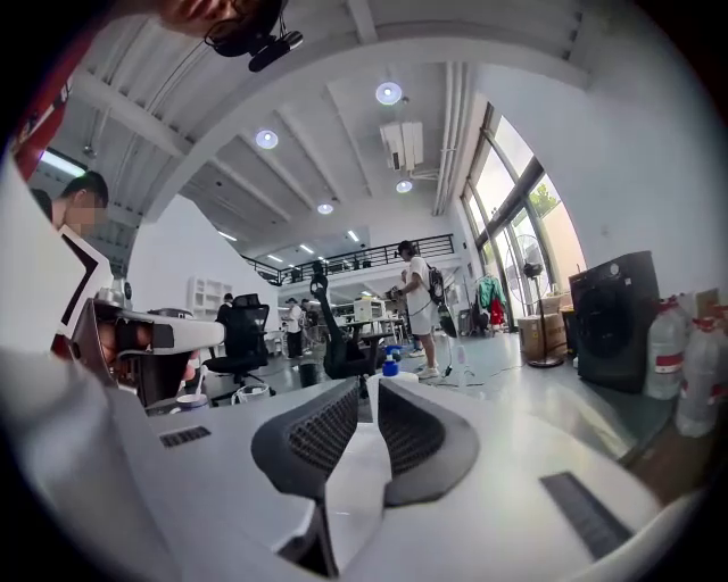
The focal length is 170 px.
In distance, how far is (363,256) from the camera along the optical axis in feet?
24.228

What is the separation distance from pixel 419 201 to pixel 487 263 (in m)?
4.011

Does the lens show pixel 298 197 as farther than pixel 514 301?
Yes

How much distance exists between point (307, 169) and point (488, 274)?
23.670 ft

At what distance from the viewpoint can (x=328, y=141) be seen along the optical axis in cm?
442.4

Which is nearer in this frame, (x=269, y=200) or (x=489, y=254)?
(x=489, y=254)

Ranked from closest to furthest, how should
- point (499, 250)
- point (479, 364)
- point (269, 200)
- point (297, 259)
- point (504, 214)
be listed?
point (479, 364) → point (504, 214) → point (499, 250) → point (269, 200) → point (297, 259)

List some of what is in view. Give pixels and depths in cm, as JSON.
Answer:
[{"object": "blue-capped bottle", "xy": [393, 367], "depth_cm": 30.1}]

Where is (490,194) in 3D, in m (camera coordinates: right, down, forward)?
(3.118, -2.543, 3.478)

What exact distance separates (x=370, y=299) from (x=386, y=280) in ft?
15.978

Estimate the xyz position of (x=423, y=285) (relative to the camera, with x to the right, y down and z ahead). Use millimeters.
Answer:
(672, -103, 2039)

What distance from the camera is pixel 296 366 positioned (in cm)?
318.7

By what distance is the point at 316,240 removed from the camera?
8085 millimetres

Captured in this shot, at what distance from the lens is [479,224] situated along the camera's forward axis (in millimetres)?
4581

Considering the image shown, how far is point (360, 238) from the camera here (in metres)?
7.881

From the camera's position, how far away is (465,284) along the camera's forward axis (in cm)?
540.6

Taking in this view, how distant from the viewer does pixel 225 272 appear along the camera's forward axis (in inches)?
141.21

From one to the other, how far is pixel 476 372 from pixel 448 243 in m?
5.743
